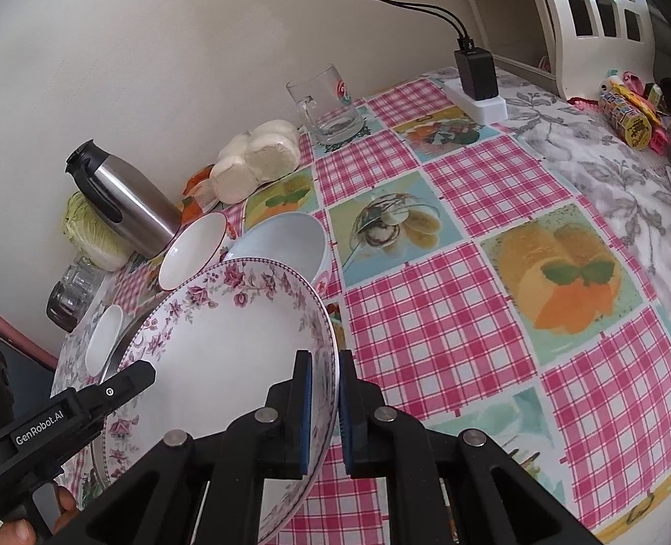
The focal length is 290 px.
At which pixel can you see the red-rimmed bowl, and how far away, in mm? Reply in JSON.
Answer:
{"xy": [194, 249], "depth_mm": 354}

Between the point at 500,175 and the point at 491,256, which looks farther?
the point at 500,175

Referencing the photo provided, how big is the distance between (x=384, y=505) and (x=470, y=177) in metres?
0.302

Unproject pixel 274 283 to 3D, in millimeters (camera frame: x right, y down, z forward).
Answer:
(-35, 6, 167)

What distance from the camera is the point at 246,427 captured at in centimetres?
7.0

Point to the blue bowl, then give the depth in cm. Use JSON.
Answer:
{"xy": [287, 237], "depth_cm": 27.5}

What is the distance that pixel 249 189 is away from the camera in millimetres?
432

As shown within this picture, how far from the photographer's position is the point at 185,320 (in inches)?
7.65

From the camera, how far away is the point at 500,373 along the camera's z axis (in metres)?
0.165

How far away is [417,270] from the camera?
23.9 centimetres

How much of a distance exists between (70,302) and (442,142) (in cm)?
92.5

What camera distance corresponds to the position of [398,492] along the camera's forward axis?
50 millimetres

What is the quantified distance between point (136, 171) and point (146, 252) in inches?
6.64

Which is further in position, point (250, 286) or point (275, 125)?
point (275, 125)

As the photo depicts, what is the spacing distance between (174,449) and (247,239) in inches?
9.44

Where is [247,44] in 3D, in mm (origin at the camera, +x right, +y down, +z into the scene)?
(-162, -448, 420)

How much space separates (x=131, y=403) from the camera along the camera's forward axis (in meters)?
0.160

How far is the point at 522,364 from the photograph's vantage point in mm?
161

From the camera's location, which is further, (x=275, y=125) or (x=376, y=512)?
(x=275, y=125)
